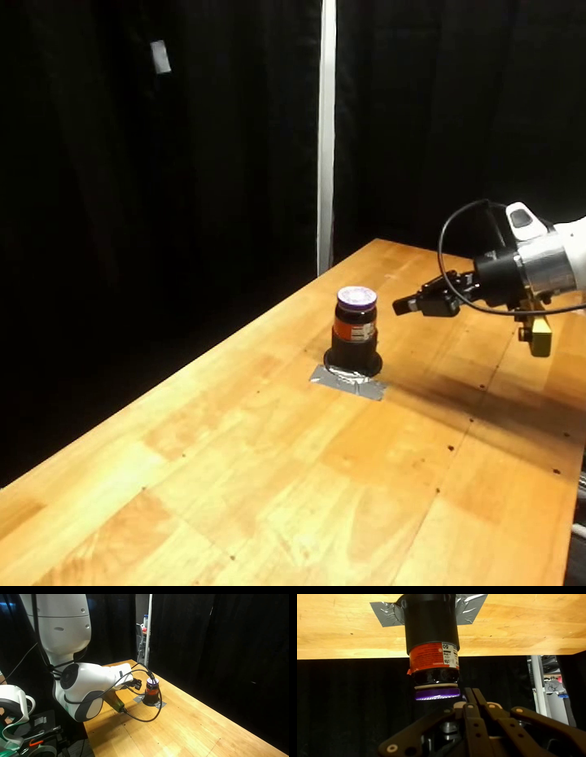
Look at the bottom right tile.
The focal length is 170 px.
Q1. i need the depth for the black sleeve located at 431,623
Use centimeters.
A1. Looks like 21.6 cm.

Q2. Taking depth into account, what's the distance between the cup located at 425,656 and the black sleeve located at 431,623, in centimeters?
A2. Best guess: 4.4 cm.

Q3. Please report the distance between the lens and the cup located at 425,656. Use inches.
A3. Roughly 8.3 in.

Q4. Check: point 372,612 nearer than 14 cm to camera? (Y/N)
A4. N.

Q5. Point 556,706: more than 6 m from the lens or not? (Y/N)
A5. N.

